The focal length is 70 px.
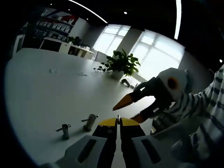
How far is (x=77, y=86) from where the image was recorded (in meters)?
0.35

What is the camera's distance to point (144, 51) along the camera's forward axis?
7.750 feet

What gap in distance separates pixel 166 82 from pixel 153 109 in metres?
0.07

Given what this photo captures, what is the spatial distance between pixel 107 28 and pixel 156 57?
10.601ft

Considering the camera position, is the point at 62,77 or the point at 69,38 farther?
the point at 69,38

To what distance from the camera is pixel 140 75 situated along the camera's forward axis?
8.136 ft

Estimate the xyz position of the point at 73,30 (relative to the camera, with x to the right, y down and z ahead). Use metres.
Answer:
(-2.904, -3.662, 3.219)

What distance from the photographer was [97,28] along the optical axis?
3708 mm

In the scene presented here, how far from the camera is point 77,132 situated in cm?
15.7

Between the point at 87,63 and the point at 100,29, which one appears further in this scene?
the point at 100,29

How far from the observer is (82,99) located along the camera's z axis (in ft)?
0.97

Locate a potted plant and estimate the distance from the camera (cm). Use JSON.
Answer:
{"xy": [120, 64], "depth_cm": 80.4}

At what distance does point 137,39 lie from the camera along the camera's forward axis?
2393mm

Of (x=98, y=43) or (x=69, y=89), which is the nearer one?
(x=69, y=89)

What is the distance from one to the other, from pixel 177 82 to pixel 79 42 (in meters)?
4.03

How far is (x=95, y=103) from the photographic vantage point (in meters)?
0.32

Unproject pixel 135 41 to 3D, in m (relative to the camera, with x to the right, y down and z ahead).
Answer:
(0.715, -1.699, 2.435)

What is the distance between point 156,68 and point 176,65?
77.0 centimetres
